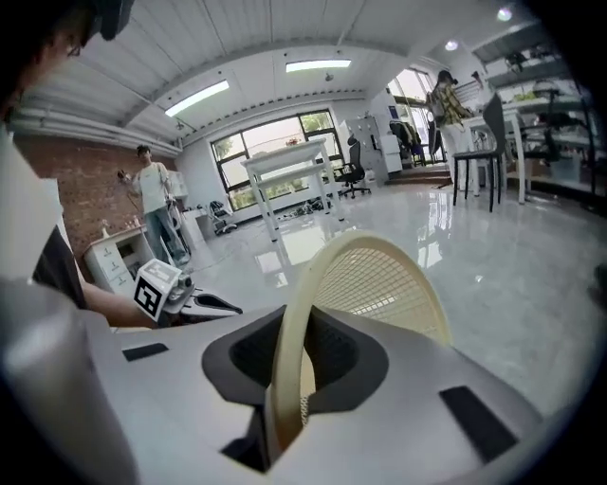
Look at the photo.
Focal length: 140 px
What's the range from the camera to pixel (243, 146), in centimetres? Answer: Estimated at 343.0 cm.
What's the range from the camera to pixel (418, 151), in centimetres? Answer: Estimated at 337.4 cm.
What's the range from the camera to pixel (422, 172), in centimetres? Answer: Estimated at 228.9 cm.
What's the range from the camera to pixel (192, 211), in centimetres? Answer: Estimated at 265.2 cm.
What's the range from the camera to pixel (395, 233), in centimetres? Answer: Estimated at 79.7 cm.
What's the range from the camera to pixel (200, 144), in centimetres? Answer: Estimated at 302.7 cm.
